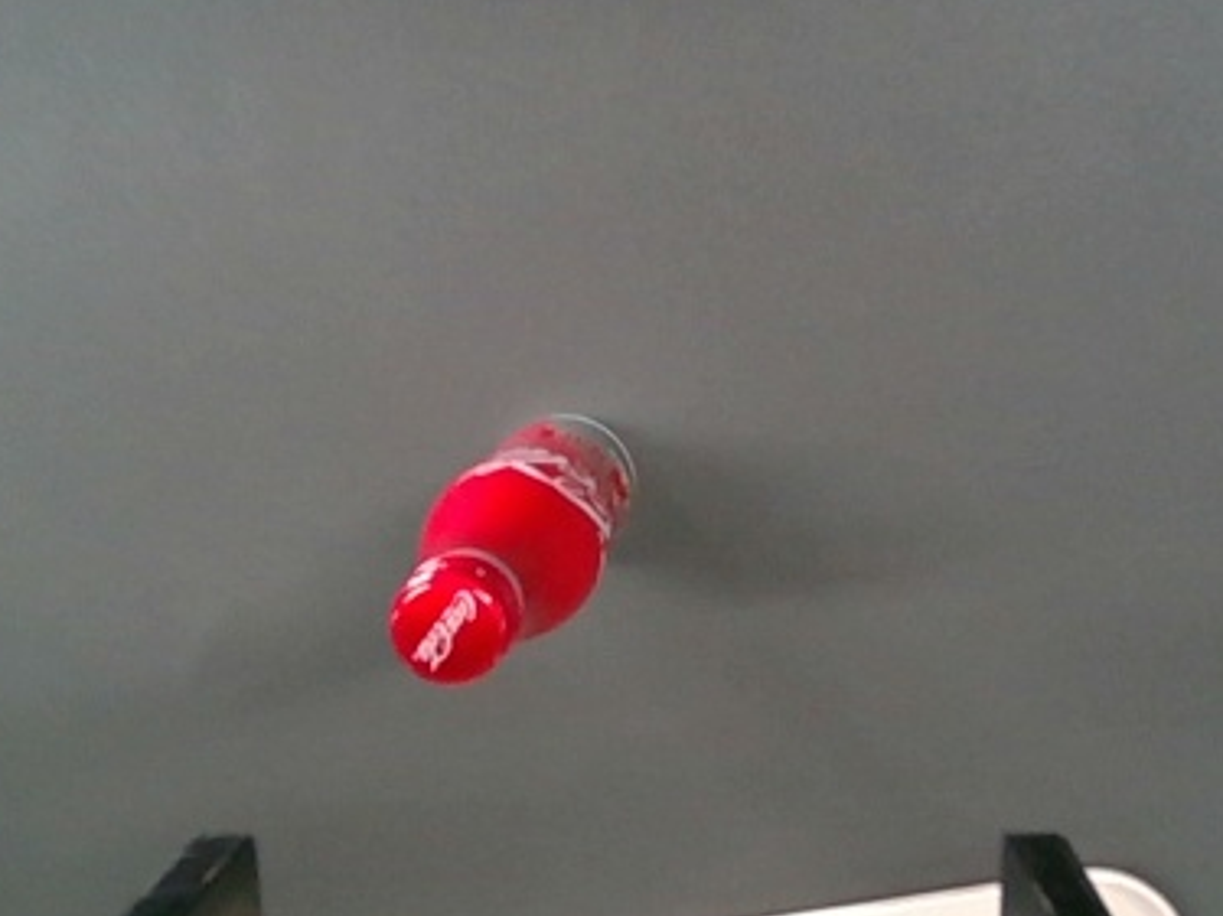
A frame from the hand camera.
Robot gripper fingers open to 1.5 centimetres: is the red cap seen at (461, 601) narrow enough to fit between them? Reply YES or NO. NO
Please state how far the red cap seen at (461, 601) has to travel left/right, up/down and forward/back, in directions relative to the camera, to get to the bottle seen at (520, 529). (Unit: centimeters) right by 0.9 centimetres, up by 1.4 centimetres, forward by 3.8 centimetres
